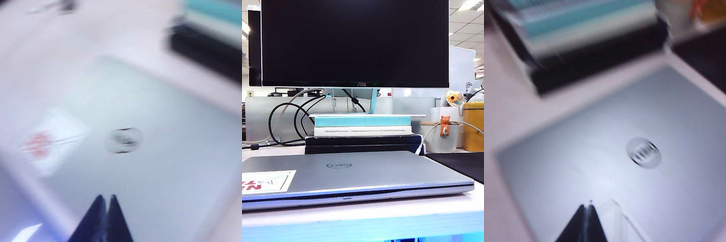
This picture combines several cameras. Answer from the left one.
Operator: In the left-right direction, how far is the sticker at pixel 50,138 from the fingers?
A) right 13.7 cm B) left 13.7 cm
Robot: B)
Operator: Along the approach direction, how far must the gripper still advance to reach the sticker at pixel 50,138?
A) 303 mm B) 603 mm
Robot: A)
